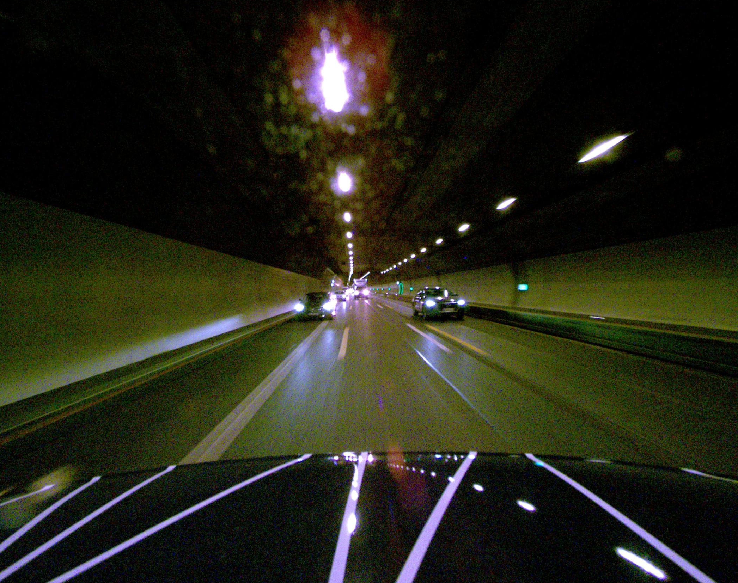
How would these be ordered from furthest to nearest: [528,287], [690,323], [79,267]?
[528,287]
[690,323]
[79,267]

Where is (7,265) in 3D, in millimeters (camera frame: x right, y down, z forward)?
(-5314, -379, 4645)

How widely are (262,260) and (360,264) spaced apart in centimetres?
3346

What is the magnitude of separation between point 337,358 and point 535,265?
1574cm

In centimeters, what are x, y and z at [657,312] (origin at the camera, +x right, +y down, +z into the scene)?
(1014, 75, 1140)

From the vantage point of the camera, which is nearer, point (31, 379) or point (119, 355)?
point (31, 379)

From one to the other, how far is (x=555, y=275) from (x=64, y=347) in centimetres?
1938

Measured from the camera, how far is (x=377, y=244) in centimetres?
2655

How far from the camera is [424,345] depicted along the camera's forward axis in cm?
906

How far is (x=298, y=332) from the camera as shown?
41.8 ft

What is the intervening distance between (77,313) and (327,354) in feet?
16.7

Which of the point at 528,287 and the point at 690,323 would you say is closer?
the point at 690,323

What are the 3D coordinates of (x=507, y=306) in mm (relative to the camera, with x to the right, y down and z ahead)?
(9586, 1048, 22352)

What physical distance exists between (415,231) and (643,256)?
37.3 ft

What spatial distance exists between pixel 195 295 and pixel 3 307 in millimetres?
5498

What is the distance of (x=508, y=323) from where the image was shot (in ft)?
40.5

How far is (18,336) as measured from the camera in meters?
4.74

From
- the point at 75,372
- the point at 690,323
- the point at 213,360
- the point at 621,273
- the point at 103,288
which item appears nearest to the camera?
the point at 75,372

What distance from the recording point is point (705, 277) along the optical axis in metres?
9.97

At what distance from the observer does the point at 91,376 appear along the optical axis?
226 inches

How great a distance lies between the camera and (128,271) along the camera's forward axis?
23.4 feet

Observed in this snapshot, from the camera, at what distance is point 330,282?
219 feet

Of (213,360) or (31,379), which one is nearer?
(31,379)
